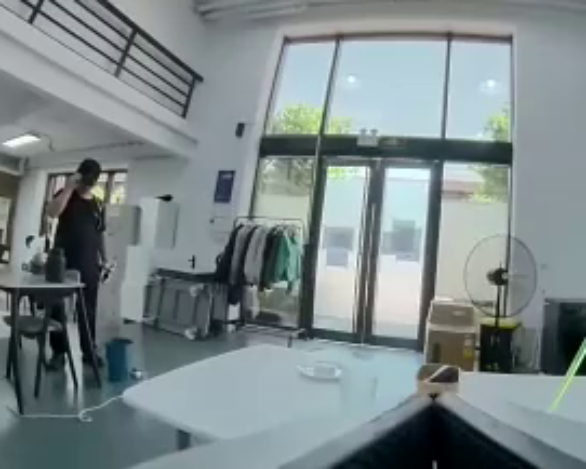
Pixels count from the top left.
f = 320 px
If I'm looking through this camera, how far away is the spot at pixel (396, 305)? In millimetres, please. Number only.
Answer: 4141
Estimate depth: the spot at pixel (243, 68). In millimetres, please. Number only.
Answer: 5266
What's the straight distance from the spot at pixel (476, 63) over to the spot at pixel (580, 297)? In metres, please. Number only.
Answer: 3.625
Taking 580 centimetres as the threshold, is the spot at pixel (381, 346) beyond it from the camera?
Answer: no
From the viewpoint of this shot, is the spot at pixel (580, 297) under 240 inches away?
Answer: yes
